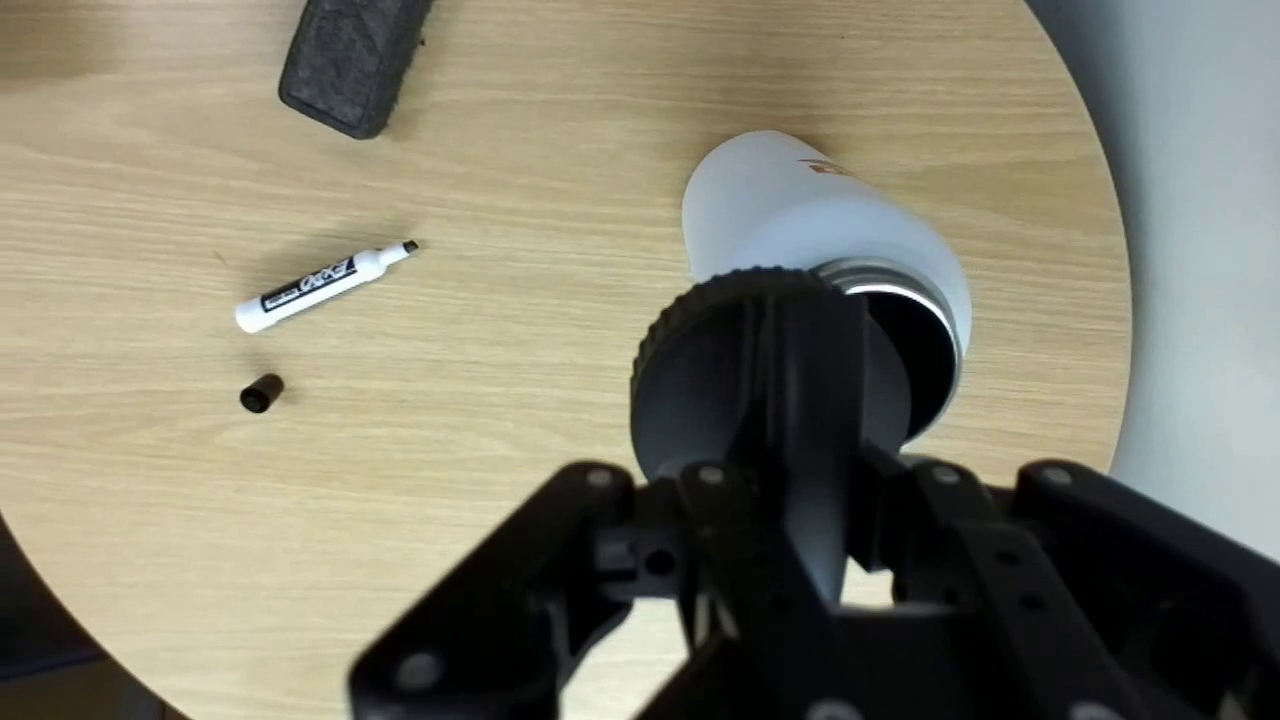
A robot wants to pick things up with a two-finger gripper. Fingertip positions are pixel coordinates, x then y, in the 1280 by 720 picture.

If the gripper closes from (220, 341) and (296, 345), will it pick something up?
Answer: No

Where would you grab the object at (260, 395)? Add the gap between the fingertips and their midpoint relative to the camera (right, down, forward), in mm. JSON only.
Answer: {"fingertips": [[243, 366], [291, 408]], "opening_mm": 38, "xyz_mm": [-241, 16, 468]}

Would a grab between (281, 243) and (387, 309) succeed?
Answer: Yes

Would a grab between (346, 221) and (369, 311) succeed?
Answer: Yes

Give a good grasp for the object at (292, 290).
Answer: [[314, 250], [349, 306]]

